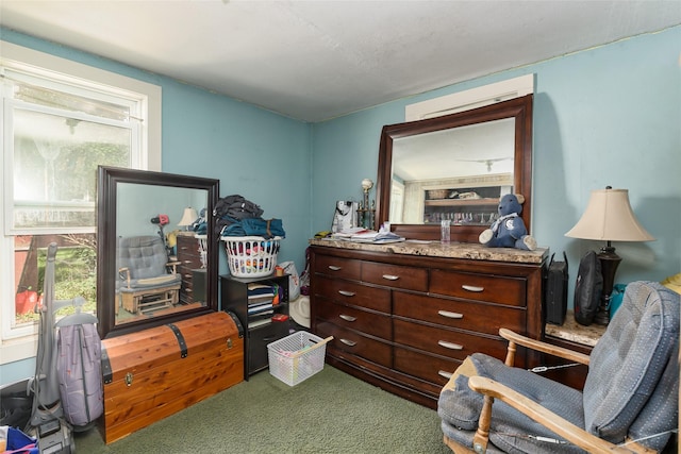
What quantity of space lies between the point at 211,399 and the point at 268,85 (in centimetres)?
250

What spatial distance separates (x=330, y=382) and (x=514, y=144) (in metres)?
2.29

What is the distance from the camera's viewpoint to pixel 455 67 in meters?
2.21

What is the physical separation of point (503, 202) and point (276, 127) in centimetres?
231

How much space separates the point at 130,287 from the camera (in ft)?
7.03

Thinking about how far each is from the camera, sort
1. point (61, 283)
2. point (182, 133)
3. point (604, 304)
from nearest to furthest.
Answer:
point (604, 304), point (61, 283), point (182, 133)

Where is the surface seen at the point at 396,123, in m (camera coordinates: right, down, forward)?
(0.53, -0.98, 2.81)

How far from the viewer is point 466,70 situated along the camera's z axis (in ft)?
7.41

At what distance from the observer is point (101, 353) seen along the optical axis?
1.77m

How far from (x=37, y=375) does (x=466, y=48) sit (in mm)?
3213

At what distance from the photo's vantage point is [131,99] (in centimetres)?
227

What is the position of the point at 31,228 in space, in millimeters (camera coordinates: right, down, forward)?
(-1951, 7, 1863)

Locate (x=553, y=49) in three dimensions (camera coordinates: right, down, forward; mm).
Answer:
(1414, -1178, 1957)

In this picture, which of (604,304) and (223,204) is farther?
(223,204)

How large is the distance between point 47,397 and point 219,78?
7.77ft

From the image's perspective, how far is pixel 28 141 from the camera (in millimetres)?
1851

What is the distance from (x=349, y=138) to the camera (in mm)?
3188

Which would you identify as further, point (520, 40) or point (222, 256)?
point (222, 256)

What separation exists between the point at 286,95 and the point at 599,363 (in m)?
2.81

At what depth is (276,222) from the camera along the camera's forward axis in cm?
265

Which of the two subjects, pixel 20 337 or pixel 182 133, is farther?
pixel 182 133

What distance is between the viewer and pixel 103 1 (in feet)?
4.96

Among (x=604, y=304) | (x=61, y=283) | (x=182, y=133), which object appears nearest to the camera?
(x=604, y=304)
